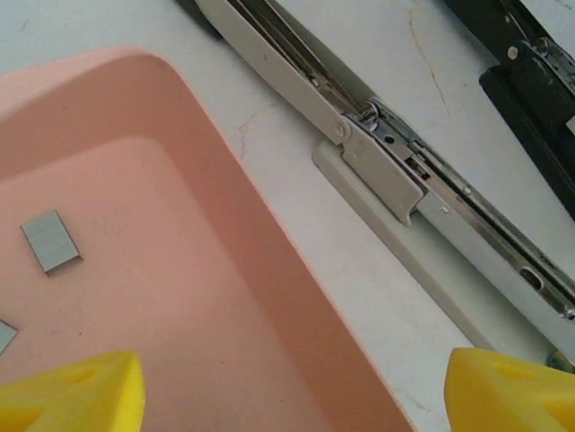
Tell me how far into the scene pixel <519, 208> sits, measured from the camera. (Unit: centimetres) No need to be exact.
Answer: Somewhere near 21 cm.
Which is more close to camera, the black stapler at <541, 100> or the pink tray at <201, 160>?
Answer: Going with the pink tray.
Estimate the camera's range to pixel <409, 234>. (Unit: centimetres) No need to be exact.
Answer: 19 cm from the camera.
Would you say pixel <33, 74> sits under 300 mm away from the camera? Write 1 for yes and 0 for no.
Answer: 1
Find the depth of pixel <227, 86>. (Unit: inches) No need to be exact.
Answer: Pixel <227, 86> sits about 8 in away.
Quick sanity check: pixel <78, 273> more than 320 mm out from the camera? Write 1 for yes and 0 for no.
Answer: 0
